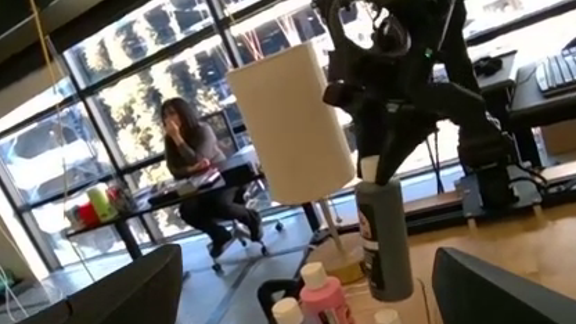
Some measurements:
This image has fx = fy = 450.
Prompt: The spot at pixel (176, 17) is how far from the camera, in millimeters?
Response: 3644 millimeters.

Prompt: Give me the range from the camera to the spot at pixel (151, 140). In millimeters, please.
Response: 3996 millimeters.

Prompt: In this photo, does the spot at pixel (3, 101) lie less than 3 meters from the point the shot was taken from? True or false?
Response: False.

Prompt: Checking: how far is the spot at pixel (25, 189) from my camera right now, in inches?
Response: 176.2 inches.

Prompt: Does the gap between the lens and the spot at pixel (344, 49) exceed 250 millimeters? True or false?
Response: True.

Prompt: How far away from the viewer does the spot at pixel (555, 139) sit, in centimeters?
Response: 264.7 centimeters.

